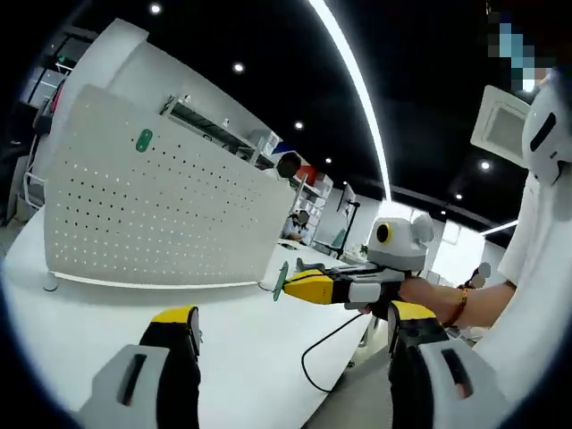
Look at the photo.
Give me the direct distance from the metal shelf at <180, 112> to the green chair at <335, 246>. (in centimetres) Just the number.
264.6
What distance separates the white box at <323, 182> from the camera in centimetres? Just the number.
522.6
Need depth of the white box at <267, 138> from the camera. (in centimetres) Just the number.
292.6
